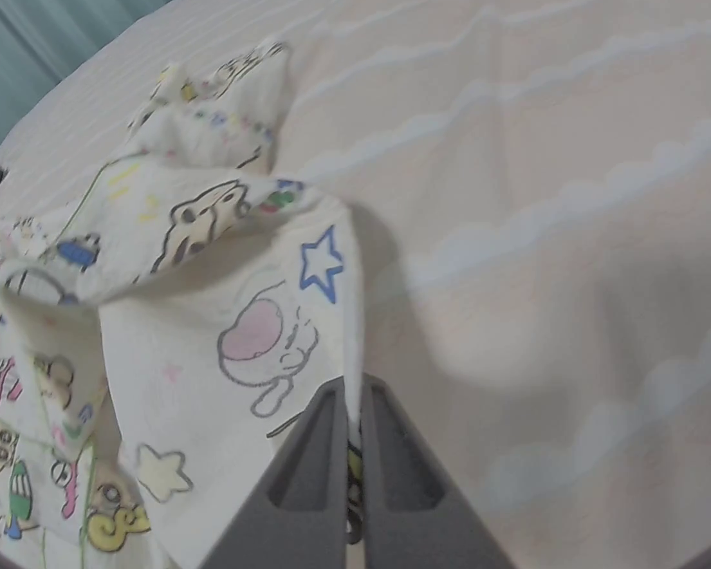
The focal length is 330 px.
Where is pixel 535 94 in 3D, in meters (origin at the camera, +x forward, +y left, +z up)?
(0.142, -0.097, 0.095)

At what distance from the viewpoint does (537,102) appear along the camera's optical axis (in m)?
0.140

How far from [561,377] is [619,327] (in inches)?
1.04

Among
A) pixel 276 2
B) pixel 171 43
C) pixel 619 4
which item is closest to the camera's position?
pixel 619 4

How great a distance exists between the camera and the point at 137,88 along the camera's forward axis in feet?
1.159

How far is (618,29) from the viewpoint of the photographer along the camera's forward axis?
13.8cm

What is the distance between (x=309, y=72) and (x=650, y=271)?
23.5 cm

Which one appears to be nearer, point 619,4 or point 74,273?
point 74,273

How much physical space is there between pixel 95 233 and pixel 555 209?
18.7cm

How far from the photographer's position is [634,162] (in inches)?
4.45

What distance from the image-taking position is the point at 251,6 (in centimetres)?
34.6

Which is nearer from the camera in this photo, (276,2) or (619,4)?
(619,4)

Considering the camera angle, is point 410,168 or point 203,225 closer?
point 203,225

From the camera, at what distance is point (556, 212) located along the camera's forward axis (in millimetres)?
116

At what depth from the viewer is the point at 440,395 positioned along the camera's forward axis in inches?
4.18

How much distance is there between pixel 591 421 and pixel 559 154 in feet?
0.354

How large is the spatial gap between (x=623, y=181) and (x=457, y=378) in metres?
0.106

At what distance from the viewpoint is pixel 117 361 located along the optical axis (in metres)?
0.118

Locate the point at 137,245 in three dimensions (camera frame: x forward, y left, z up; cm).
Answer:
(11.5, 8.5, 1.2)

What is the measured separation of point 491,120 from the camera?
14.4cm

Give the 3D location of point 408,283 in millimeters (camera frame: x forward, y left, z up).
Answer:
(125, -20, 0)

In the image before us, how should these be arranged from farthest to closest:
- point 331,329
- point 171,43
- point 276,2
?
point 171,43 → point 276,2 → point 331,329

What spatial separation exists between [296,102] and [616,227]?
0.640 feet
